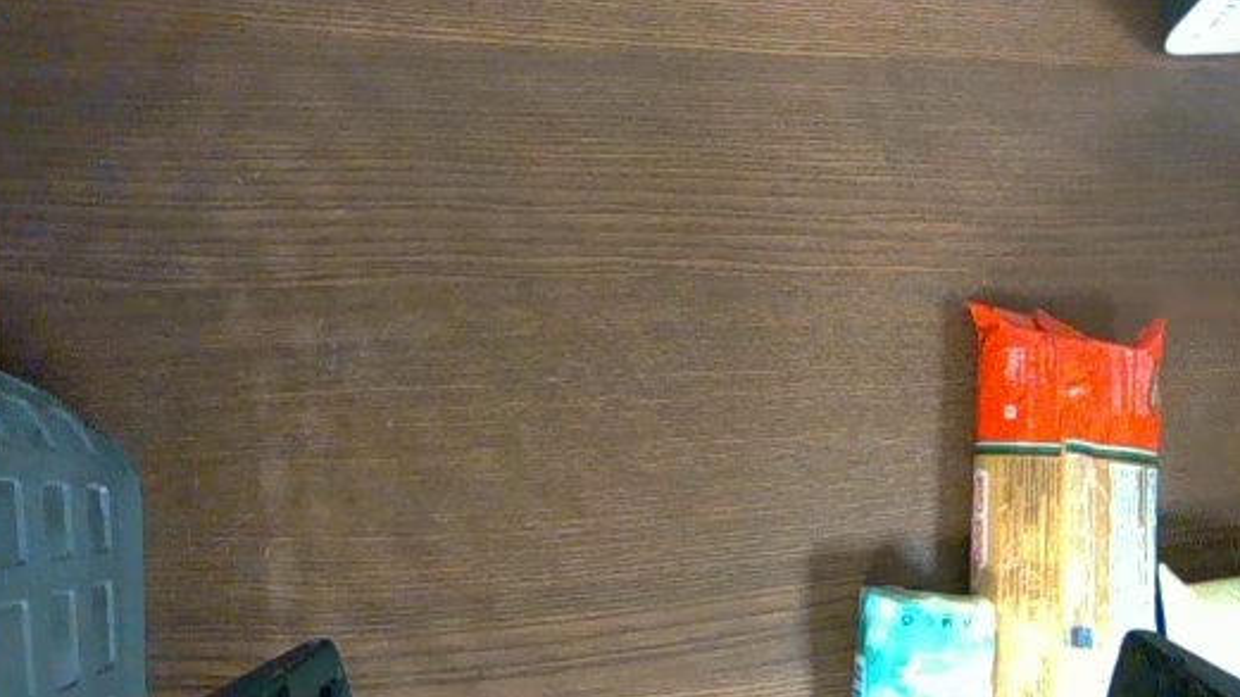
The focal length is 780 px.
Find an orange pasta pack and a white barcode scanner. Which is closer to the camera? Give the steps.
Orange pasta pack: at (1069, 391), depth ≈ 33.3 cm
White barcode scanner: at (1234, 13), depth ≈ 37.0 cm
Depths: 33.3 < 37.0
Answer: orange pasta pack
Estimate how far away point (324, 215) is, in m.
0.320
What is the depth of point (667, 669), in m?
0.324
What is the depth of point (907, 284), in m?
0.363
